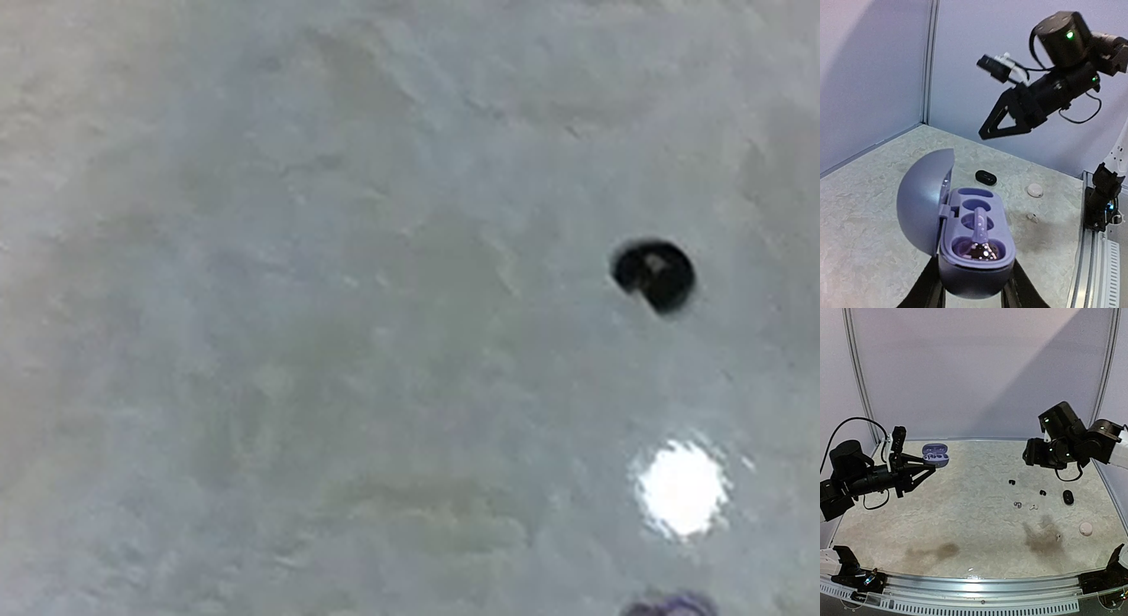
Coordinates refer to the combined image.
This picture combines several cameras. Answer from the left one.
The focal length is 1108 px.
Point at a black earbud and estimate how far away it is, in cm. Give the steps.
Location: (652, 277)
Edge pixels: (627, 245), (687, 304)
Size in pixels = sqrt((687 - 627)^2 + (304 - 245)^2) = 84 px
Real size: about 2.8 cm
Distance from the camera = focal length * real size / size in pixels = 1108 * 2.8 / 84 = 36.9 cm
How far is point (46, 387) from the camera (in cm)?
42.4
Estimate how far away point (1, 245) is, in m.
0.455
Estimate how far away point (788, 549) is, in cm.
32.7
